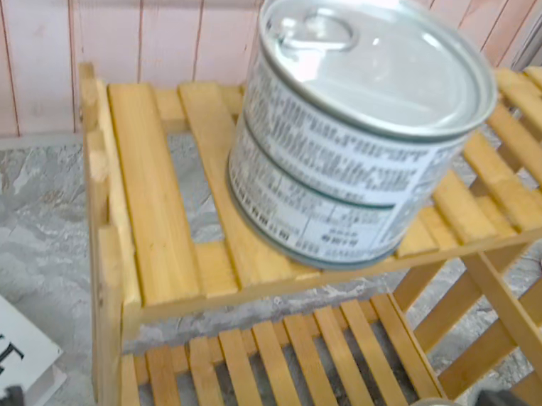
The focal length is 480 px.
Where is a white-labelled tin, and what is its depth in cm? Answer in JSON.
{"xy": [370, 89], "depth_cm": 13.0}
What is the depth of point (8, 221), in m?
0.47
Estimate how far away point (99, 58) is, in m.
0.54
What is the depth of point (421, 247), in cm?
17.9
